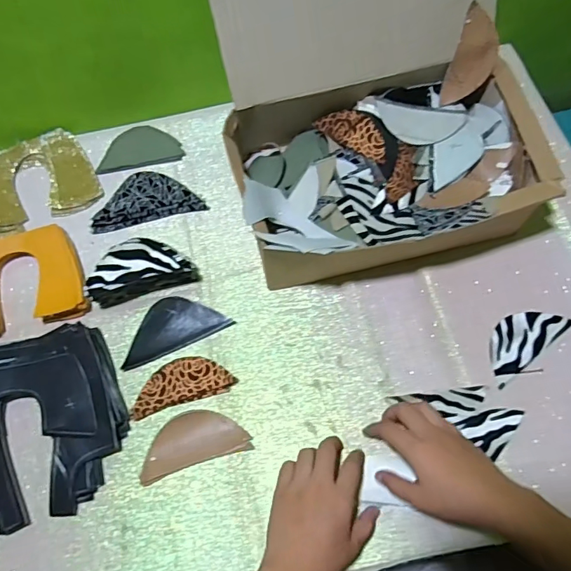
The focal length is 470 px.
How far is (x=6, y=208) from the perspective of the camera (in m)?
0.60

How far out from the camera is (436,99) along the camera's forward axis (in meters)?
0.58

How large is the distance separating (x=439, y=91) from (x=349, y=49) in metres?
0.12

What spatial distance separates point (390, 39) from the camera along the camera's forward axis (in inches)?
21.13

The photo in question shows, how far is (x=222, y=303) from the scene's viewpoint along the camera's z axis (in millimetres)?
562

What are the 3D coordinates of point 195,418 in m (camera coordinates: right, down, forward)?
(-0.097, 0.143, 0.503)

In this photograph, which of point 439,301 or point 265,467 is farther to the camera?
point 439,301

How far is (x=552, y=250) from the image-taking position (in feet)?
1.86

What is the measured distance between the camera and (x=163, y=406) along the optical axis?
51.0 cm

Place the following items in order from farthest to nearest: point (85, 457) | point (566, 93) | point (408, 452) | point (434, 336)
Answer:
point (566, 93) → point (434, 336) → point (85, 457) → point (408, 452)

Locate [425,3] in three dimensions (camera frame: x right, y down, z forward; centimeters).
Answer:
(15.6, -31.4, 51.8)

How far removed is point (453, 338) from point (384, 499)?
0.19 m

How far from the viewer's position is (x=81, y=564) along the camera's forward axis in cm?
46.1

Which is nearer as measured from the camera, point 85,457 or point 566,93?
point 85,457

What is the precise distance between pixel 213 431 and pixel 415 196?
0.35 m

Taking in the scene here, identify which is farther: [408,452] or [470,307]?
[470,307]

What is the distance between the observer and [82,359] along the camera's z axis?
503 millimetres

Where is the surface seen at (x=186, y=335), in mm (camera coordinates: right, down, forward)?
(-117, 59, 547)

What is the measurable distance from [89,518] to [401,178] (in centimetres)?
50.4

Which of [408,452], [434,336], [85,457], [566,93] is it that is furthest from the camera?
[566,93]

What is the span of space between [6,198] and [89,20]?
0.825ft

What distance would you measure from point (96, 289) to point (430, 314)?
1.251 feet

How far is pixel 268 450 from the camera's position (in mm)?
499
